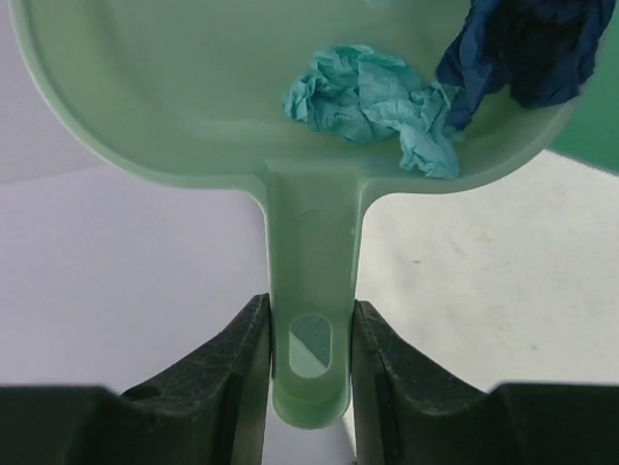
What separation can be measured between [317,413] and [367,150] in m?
0.080

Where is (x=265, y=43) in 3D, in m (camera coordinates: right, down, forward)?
(-0.012, -0.054, 0.133)

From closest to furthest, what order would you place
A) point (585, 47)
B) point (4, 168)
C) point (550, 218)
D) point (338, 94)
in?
point (585, 47)
point (338, 94)
point (550, 218)
point (4, 168)

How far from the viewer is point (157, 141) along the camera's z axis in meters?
0.127

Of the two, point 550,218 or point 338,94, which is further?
point 550,218

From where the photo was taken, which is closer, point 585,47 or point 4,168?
point 585,47

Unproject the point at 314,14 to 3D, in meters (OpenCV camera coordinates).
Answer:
(0.002, -0.062, 0.132)

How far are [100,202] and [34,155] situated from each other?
0.141 meters

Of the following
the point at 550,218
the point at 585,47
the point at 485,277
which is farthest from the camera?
the point at 485,277

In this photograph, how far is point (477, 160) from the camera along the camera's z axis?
122 mm

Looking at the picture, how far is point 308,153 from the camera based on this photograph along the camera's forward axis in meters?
0.127

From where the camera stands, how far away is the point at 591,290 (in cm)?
40.6

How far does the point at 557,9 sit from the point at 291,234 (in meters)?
0.083

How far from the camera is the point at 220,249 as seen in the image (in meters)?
0.965

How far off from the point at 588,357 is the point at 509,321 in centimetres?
8.9

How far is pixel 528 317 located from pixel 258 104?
435mm

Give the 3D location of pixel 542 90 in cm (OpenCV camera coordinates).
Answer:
(5.8, -3.6, 11.3)

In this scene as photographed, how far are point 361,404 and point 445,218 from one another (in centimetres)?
47.6

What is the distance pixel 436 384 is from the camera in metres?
0.076

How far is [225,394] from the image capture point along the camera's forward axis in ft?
0.234

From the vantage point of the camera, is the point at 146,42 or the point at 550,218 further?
the point at 550,218

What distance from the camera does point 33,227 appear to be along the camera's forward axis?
83.1cm

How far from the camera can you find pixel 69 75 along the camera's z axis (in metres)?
0.115
